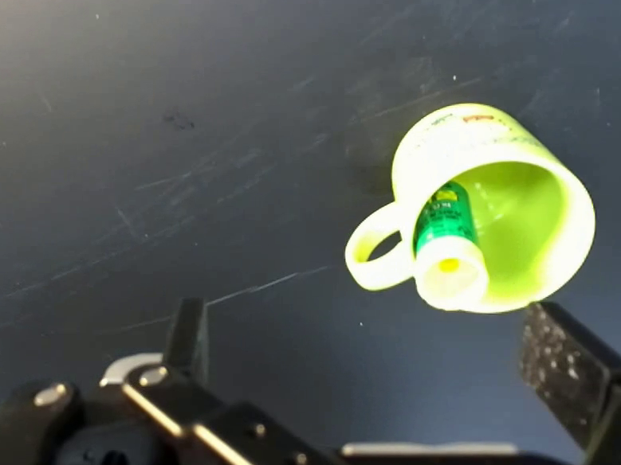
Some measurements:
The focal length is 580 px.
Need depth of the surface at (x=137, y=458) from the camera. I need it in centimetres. approx. 11.1cm
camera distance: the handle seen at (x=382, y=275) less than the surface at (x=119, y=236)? yes
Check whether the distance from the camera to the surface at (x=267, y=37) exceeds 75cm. no
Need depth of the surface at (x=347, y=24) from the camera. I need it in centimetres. approx. 33.9cm
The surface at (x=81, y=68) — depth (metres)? approx. 0.354m
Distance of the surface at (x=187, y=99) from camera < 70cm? yes
